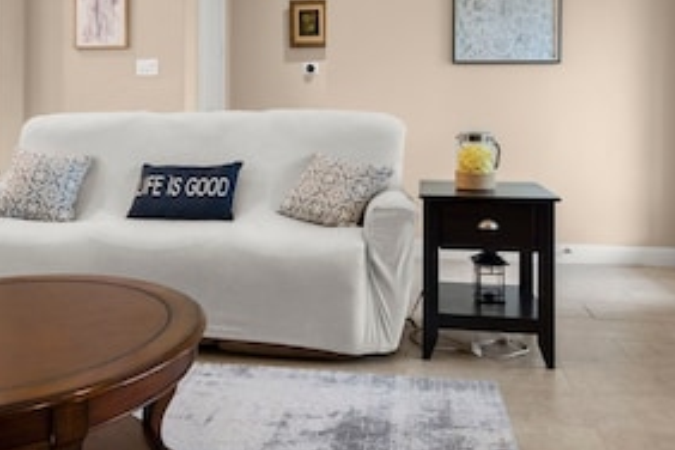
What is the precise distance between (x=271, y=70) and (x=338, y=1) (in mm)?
2117

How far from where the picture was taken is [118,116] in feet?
11.4

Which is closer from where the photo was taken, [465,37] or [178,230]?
[178,230]

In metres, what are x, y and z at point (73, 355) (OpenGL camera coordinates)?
(-0.50, -0.24, -1.42)

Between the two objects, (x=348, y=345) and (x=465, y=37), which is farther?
(x=465, y=37)

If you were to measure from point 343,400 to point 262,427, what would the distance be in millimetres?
315

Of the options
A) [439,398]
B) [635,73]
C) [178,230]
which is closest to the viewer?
[439,398]

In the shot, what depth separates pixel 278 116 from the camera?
3344 millimetres

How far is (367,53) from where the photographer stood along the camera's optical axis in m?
4.66

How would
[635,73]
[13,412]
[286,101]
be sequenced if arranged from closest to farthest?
[13,412] < [635,73] < [286,101]

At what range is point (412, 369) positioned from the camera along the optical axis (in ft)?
8.99

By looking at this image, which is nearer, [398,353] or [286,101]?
[398,353]

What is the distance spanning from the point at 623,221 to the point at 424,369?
7.99 feet

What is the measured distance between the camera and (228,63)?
21.8 feet

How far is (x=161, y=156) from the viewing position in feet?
11.0

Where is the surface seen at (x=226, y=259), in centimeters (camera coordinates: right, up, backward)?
(-42, -12, -279)

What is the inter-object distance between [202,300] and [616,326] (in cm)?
177

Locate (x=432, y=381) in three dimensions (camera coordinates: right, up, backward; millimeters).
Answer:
(308, -506, -2586)

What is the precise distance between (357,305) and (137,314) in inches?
45.3

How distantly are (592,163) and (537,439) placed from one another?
2.78 m

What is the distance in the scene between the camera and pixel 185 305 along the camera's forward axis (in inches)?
70.0

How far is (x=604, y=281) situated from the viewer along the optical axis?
4.20m

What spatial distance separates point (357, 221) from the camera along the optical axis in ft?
9.74
